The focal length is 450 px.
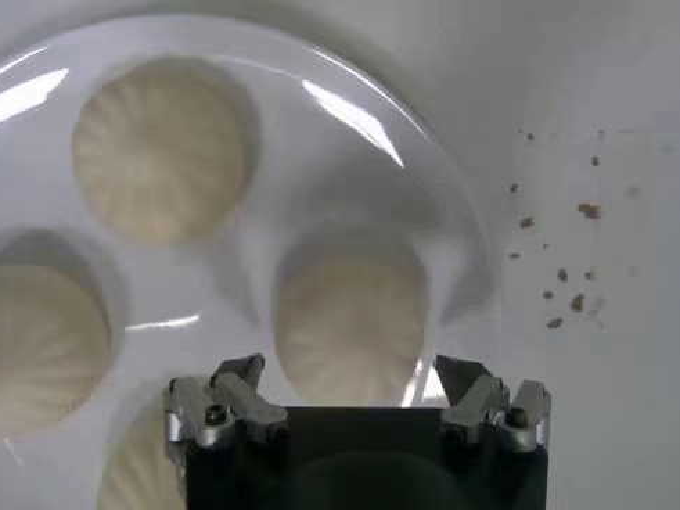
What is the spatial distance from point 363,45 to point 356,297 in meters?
0.131

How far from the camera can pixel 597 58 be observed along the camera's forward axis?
253 mm

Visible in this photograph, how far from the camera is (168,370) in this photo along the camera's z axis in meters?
0.239

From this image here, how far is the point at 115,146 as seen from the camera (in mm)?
212

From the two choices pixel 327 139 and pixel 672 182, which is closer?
pixel 327 139

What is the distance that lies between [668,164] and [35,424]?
1.202ft

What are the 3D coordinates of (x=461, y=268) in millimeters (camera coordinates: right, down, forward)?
(66, 7, 248)

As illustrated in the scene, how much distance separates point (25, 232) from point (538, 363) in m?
0.287

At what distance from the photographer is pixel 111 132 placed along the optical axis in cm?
21.2

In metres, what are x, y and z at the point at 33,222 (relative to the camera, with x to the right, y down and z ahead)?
(-0.155, -0.016, 0.224)

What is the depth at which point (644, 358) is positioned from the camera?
10.76 inches

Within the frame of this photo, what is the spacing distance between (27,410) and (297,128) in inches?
7.49

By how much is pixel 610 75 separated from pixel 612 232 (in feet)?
0.287

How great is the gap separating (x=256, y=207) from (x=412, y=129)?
0.292 ft

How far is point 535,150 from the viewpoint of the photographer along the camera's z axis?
25.3 cm

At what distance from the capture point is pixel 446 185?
239 mm

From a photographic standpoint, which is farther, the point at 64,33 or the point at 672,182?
the point at 672,182

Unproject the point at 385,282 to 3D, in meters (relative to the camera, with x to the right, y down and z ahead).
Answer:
(0.023, 0.014, 0.231)

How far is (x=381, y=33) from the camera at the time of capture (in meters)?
0.237

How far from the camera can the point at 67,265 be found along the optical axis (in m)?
0.228

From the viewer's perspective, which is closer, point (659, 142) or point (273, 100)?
point (273, 100)
